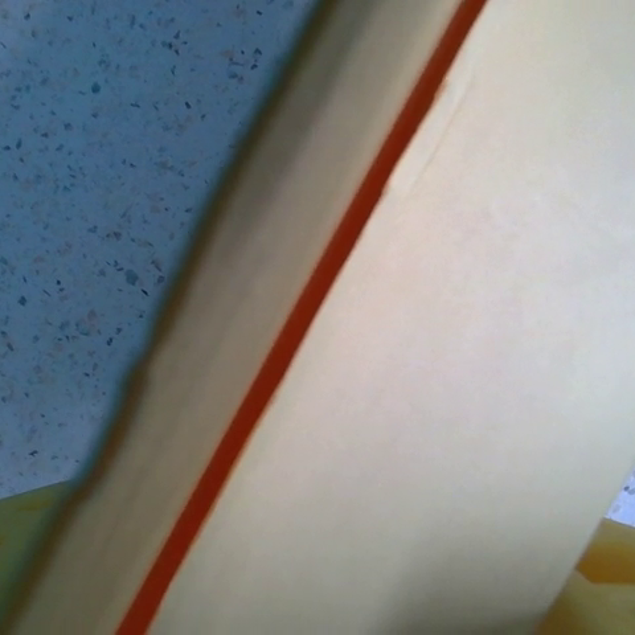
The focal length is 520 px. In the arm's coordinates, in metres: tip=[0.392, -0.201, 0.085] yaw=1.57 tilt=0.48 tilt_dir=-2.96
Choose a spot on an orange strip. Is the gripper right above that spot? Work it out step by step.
Orange strip: at (144, 607)
Where the gripper would land: (279, 506)
Gap right in the image ≈ -0.009 m
Gap up in the image ≈ 0.005 m, ignoring height (the point only appears below the landing spot because of the viewpoint)
Image right, in the arm's axes = (cos(yaw), sin(yaw)) = (cos(1.57), sin(1.57)) = (0.001, 1.000)
Image up, in the arm's axes = (-sin(yaw), cos(yaw)) = (-1.000, 0.001)
Move = gap right × image right + gap up × image up = -0.009 × (0.001, 1.000) + 0.005 × (-1.000, 0.001) = (-0.005, -0.009) m
Target = tip + move = (0.392, -0.201) + (-0.005, -0.009) = (0.387, -0.210) m
Length of the move = √((-0.005)² + (-0.009)²) = 0.010 m
Lined up (within 0.02 m)? 0.010 < 0.02, so yes
